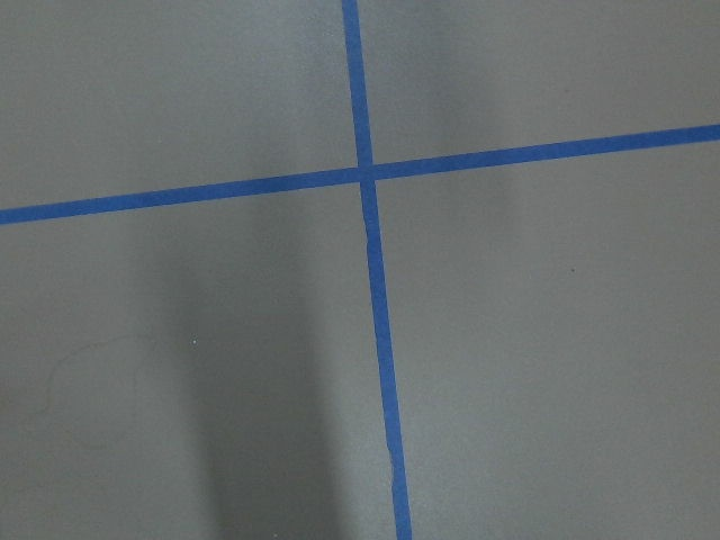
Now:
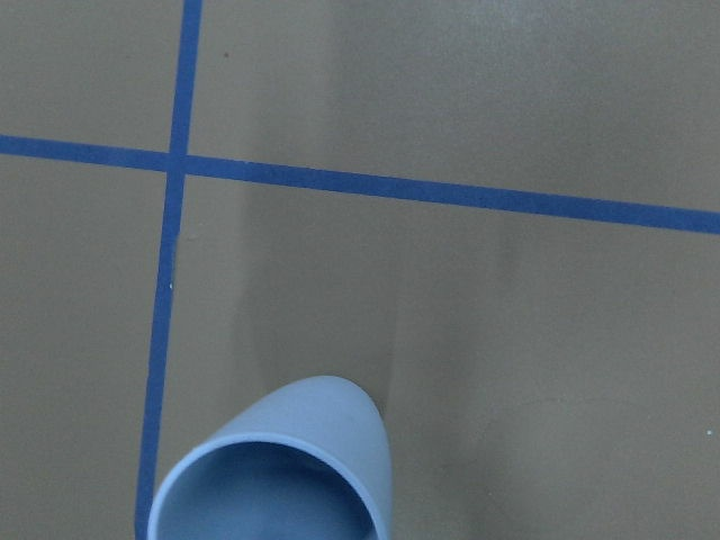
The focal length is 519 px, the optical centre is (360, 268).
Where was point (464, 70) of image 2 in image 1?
out of view
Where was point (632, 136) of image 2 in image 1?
[90, 152]
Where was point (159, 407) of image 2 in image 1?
out of view
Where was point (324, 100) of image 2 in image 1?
out of view
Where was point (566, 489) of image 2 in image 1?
[116, 411]
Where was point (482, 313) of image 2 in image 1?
[25, 298]
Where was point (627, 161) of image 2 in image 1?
[91, 169]
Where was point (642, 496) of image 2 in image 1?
[169, 400]
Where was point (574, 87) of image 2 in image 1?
[44, 128]
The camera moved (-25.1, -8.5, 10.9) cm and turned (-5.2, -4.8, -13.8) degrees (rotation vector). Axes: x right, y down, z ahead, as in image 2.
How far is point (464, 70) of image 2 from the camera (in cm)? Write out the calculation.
In image 1: out of view, so can't triangulate
Estimated depth: about 24.8 cm
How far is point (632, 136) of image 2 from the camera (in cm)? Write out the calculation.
In image 1: (90, 152)
Lens distortion: small
Corrected for the turn = (90, 152) rotated by (5.2, 4.8, 13.8) degrees = (176, 51)
Shift in x = 176 - 632 = -456 px
Pixels from centre = 176 - 360 = -184 px
Depth = (focal length * move right - pixels from centre * move ahead) / shift = (519 * (-25.1) - (-184) * 10.9) / (-456) = (-13026.9 - (-2005.6)) / (-456) = -11021.3 / (-456) = 24.2 cm
